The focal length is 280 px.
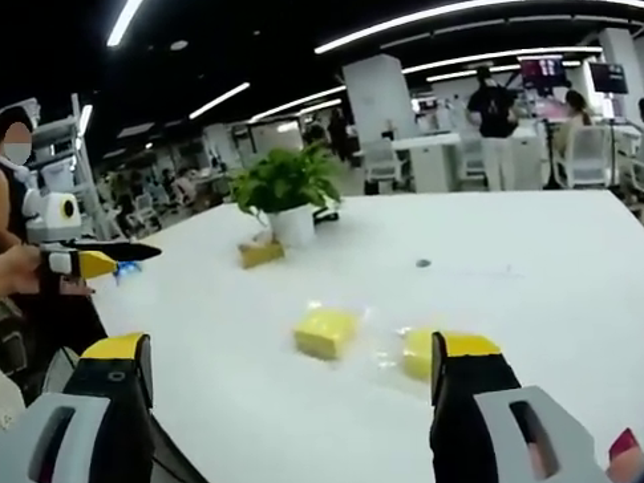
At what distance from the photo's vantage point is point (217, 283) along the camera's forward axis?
768 millimetres

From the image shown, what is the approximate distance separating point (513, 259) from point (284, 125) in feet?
16.82

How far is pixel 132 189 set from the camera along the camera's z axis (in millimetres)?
4723

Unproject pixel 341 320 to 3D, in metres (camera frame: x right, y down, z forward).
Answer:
(0.034, 0.130, 0.450)

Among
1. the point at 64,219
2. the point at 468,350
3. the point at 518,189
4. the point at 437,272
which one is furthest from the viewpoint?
the point at 518,189

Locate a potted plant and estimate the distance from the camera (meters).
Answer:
(286, 186), 0.772 meters

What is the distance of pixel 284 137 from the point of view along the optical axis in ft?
16.54

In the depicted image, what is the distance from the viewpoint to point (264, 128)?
4.98m

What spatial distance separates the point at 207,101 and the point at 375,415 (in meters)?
5.67

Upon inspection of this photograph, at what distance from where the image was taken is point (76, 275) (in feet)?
0.67

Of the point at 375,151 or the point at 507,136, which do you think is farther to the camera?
the point at 375,151

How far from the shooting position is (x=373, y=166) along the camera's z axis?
359.5 centimetres

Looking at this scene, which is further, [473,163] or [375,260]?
[473,163]

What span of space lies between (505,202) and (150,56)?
385.3 centimetres

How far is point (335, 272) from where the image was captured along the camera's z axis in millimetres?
696

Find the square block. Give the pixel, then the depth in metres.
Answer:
(325, 332), 0.428 metres

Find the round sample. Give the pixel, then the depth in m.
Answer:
(417, 353), 0.343 m

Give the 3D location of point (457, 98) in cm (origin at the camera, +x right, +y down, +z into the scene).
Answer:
(305.8, -298.7, 505.4)

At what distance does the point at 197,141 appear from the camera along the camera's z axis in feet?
16.34

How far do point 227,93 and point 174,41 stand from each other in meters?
2.24
